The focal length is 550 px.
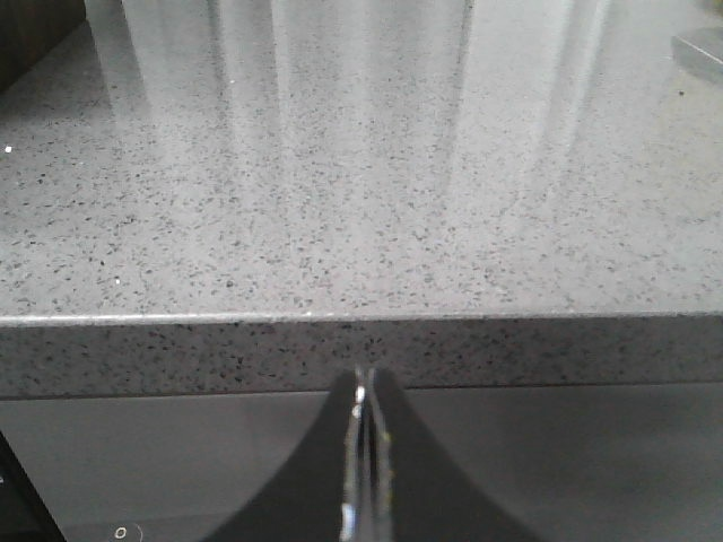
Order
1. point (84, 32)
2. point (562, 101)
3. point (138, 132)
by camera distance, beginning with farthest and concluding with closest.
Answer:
point (84, 32), point (562, 101), point (138, 132)

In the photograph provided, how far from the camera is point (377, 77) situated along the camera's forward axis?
0.393m

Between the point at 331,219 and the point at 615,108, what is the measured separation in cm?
22.4

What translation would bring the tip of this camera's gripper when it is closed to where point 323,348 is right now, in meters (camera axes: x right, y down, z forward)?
(-0.016, 0.001, 0.088)

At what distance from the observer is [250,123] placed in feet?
1.073

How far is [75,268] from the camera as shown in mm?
216

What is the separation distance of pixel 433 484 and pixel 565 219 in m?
0.204

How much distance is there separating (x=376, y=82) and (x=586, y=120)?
14.0 centimetres

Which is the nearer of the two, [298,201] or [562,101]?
[298,201]

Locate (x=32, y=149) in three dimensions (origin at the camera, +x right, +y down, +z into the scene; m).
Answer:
(-0.175, -0.058, 0.294)

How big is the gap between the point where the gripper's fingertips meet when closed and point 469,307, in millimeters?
96

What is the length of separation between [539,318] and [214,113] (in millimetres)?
234

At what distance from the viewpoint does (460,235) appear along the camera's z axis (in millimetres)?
241

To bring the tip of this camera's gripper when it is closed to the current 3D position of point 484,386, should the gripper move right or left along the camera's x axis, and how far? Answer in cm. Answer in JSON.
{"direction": "right", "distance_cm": 4.6}

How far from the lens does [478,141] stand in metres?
0.316

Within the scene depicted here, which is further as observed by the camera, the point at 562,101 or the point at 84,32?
the point at 84,32

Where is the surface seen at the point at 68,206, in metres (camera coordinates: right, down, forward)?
(-0.134, -0.024, 0.251)

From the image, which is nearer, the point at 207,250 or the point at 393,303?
the point at 393,303

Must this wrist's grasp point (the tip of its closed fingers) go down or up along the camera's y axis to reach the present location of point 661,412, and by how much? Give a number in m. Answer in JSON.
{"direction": "down", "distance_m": 0.032}

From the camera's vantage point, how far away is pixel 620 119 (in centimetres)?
34.8

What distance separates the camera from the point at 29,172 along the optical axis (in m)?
0.274

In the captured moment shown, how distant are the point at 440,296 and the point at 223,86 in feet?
0.801

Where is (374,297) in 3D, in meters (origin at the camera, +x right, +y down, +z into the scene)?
(0.003, 0.014, 0.207)

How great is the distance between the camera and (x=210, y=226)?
24.1cm

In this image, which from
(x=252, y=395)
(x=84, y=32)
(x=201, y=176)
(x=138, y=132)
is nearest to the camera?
(x=252, y=395)

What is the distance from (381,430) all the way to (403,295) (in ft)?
0.402

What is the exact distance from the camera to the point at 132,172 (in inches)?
10.89
